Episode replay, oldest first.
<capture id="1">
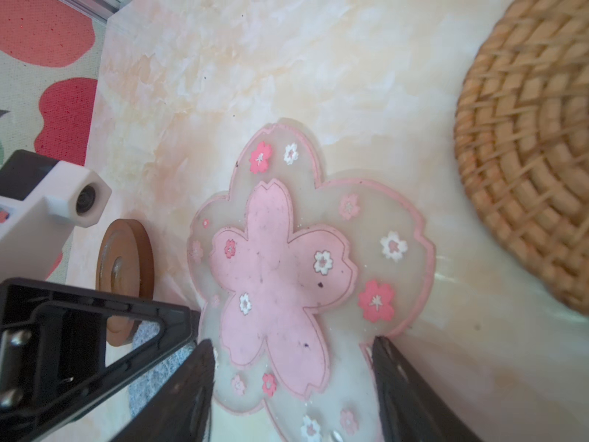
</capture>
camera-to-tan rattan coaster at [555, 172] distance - 6.9 centimeters
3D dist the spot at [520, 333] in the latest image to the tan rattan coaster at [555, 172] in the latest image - 4.5 centimeters
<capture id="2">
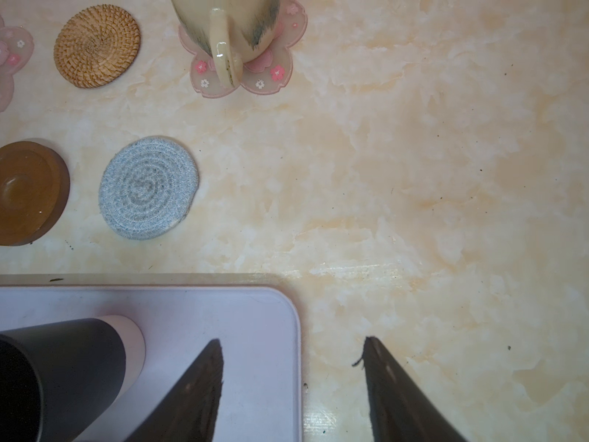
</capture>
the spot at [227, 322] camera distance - 23.9 centimeters
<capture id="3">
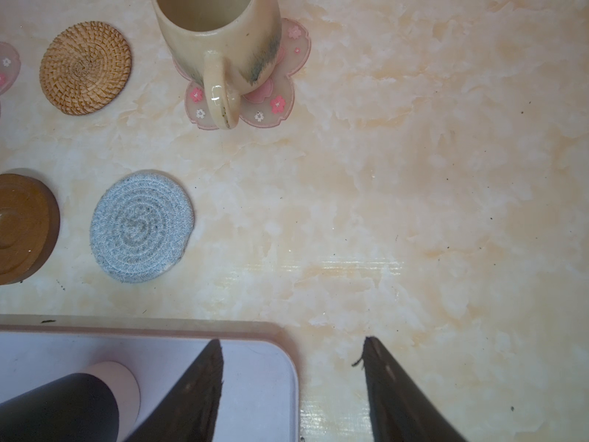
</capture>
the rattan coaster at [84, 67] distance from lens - 27.4 centimeters
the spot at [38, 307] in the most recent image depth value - 25.6 centimeters
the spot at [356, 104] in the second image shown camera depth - 26.5 centimeters
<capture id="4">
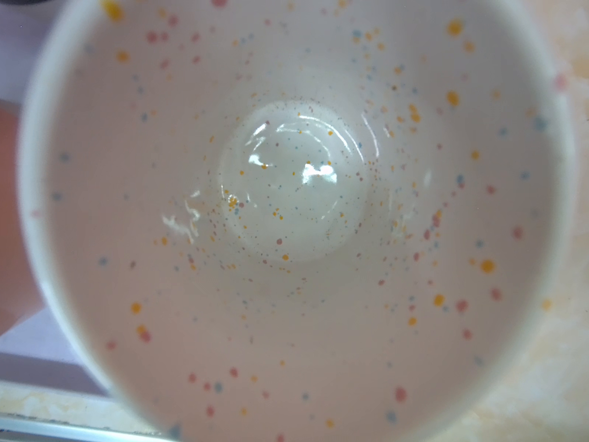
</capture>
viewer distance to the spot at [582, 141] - 13.7 centimeters
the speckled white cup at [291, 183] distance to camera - 12.2 centimeters
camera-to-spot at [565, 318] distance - 16.0 centimeters
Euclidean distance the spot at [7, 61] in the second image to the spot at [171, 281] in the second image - 34.3 centimeters
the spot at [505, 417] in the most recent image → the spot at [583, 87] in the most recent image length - 19.7 centimeters
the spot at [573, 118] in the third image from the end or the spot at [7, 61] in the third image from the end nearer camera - the spot at [573, 118] in the third image from the end
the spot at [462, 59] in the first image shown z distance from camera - 8.7 centimeters
